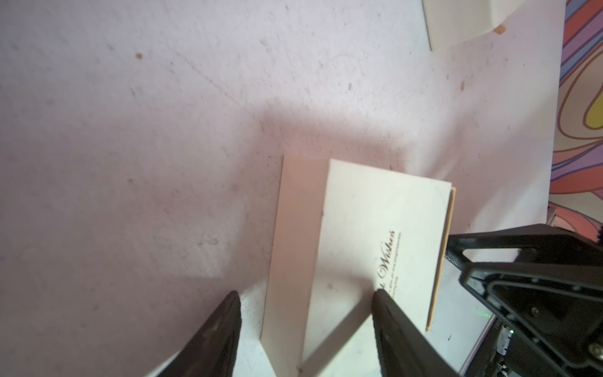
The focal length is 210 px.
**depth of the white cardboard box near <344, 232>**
About 8.3 cm.

